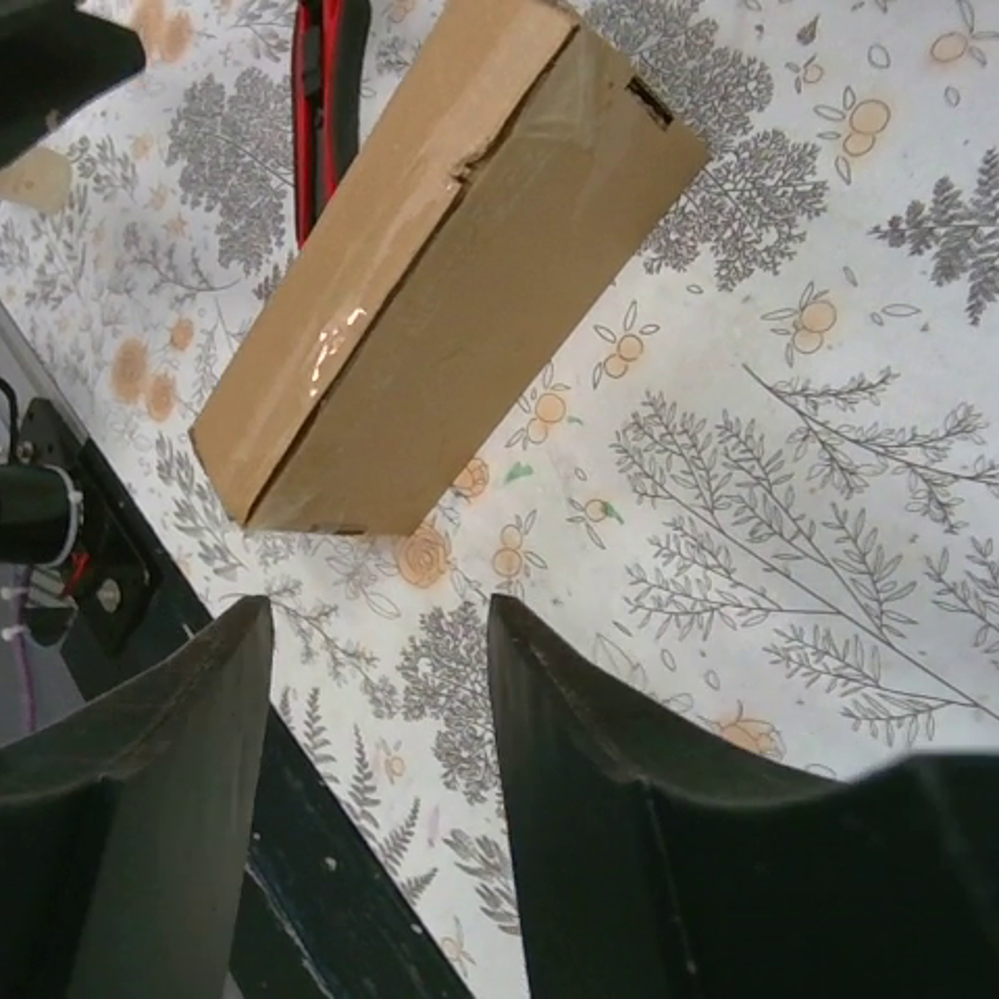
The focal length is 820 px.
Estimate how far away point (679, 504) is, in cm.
27.3
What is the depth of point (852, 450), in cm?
24.0
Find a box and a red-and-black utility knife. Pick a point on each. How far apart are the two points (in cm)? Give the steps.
Box: at (523, 161), depth ≈ 22.5 cm
Red-and-black utility knife: at (338, 94), depth ≈ 37.4 cm
Difference in the image plane ≈ 11.2 cm
Depth difference = 37.4 - 22.5 = 14.9 cm
Straight-line distance = √(difference in the image plane² + depth difference²) = √(11.2² + 14.9²) = 18.6 cm
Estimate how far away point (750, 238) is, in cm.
26.3
